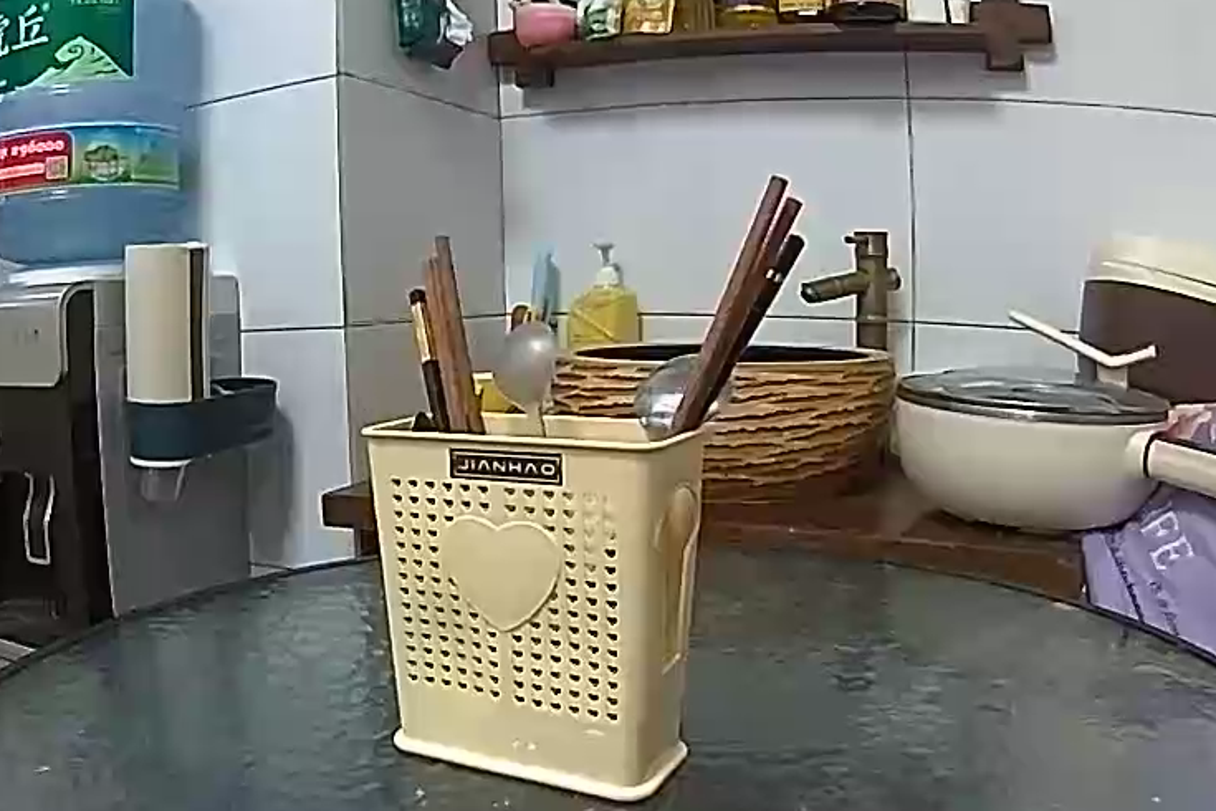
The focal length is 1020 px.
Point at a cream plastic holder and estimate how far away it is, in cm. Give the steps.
Position in the image: (538, 565)
Edge pixels: (386, 596), (690, 613)
Span in pixels = √((690 − 386)² + (613 − 596)²) = 304 px
Physical span ≈ 13.8 cm
Depth = focal length × physical span / span in pixels = 1020 × 13.8 / 304 = 46.3 cm
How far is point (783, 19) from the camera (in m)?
1.14
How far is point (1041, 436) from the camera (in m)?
0.78
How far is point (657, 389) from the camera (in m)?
0.46
